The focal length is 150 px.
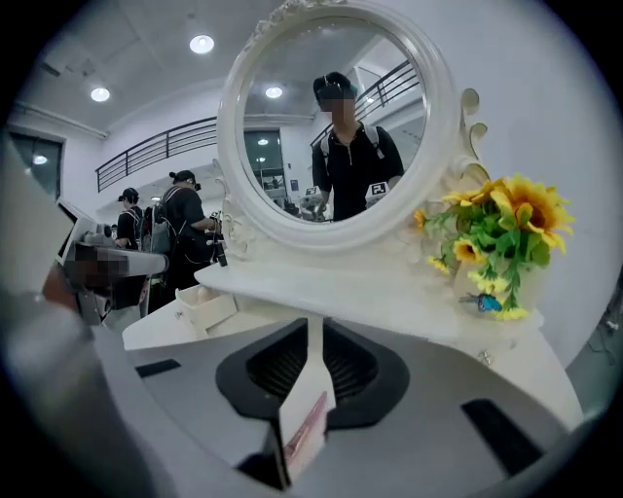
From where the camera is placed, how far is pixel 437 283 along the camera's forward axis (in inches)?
7.83

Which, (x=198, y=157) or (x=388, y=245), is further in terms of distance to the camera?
(x=198, y=157)

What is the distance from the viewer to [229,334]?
262 millimetres

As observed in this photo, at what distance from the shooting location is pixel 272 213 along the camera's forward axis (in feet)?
1.086

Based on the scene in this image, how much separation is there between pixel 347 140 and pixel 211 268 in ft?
2.834

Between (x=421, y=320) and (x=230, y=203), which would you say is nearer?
(x=421, y=320)

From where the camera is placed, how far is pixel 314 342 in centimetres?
23.9

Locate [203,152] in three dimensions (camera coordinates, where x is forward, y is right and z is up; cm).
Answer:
(250.5, -249.4, 215.1)

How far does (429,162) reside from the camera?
0.168 metres

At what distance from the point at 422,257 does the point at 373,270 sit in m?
0.092

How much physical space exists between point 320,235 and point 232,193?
0.268 m

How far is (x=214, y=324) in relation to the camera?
0.276 meters

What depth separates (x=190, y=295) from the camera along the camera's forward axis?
0.328 m

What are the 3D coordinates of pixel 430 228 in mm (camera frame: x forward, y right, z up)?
(188, 174, 30)

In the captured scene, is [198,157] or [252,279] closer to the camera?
[252,279]

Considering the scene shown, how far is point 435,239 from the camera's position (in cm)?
19.2

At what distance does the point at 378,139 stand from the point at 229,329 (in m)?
0.987

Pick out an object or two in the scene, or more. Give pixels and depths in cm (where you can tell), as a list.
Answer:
- pencil (304, 434)
- drawer (206, 305): 26.4 cm
